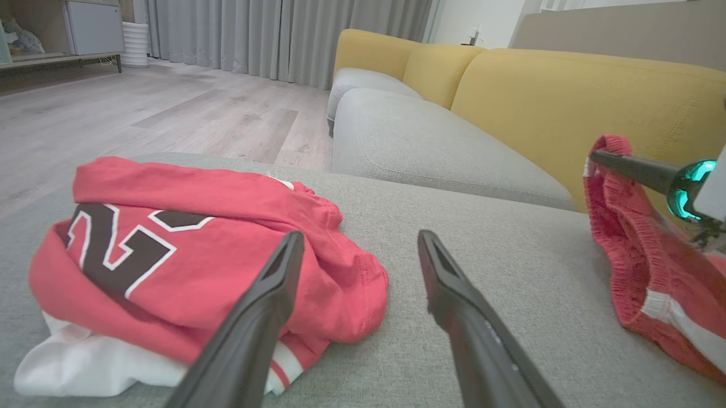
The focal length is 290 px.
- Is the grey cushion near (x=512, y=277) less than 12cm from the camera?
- No
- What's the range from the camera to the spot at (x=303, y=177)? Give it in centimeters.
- Somewhere near 39.1cm.
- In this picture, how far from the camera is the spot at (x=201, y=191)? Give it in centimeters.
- It's roughly 18.6cm from the lens.
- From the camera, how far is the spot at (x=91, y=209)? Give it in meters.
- The spot at (x=91, y=209) sits about 0.161m away.
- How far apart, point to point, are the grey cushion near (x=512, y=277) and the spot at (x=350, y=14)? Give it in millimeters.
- It comes to 3641mm.
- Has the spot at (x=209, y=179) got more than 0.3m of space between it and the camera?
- No
